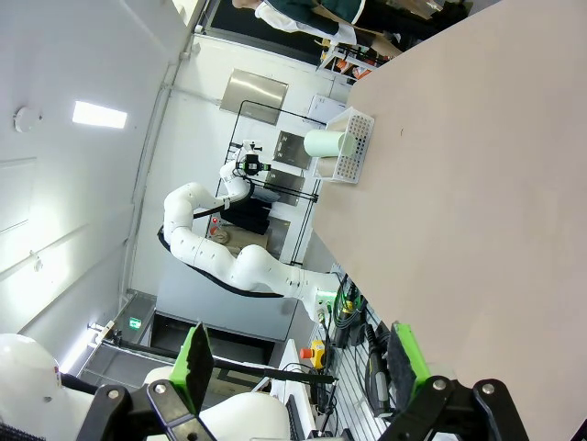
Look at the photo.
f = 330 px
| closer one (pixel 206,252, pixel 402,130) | pixel 402,130 |
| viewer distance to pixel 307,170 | 428.3 centimetres |
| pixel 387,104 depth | 80.8 centimetres |
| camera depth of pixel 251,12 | 375.4 centimetres |
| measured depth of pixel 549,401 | 20.8 centimetres |
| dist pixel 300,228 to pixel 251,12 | 302.8 centimetres |
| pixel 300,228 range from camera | 440.9 centimetres |
